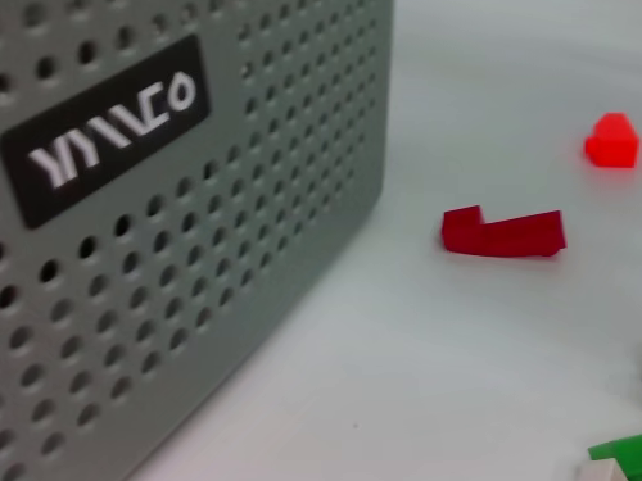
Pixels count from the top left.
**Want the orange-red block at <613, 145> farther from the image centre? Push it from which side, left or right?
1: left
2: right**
1

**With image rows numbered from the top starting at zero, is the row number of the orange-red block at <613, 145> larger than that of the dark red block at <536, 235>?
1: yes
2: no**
2

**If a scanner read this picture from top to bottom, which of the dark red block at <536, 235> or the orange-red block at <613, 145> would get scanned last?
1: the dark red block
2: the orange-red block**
1

